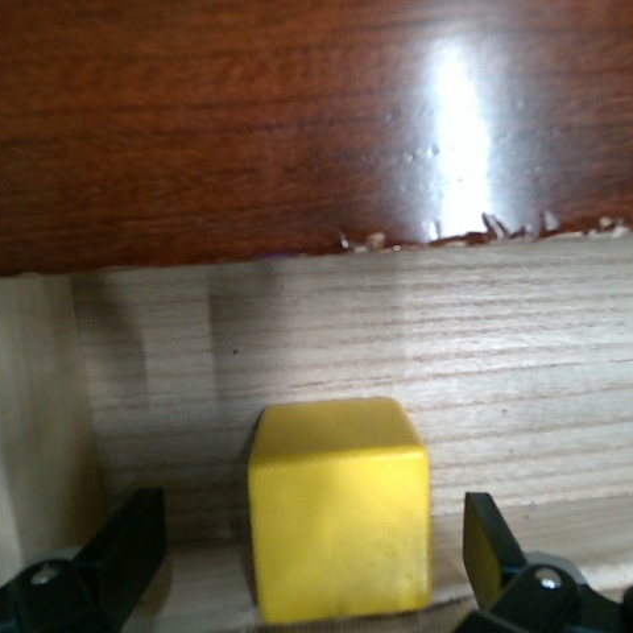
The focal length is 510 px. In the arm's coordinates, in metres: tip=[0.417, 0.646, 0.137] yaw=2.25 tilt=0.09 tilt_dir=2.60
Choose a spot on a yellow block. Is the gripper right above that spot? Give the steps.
Yellow block: at (339, 508)
Going straight down, the gripper lands at: (319, 504)
Gap right in the image: about 0.005 m
Gap up in the image: about 0.010 m
Image right, in the arm's axes = (cos(yaw), sin(yaw)) = (cos(2.25), sin(2.25)) = (-0.628, 0.778)
Image up, in the arm's axes = (-sin(yaw), cos(yaw)) = (-0.778, -0.628)
Move = gap right * image right + gap up * image up = 0.005 * (-0.628, 0.778) + 0.010 * (-0.778, -0.628) = (-0.011, -0.002) m
New position = tip + move = (0.417, 0.646) + (-0.011, -0.002) = (0.406, 0.644) m
Distance to move = sqrt((-0.011)^2 + (-0.002)^2) = 0.011 m
Lined up (within 0.02 m)? 0.011 < 0.02, so yes
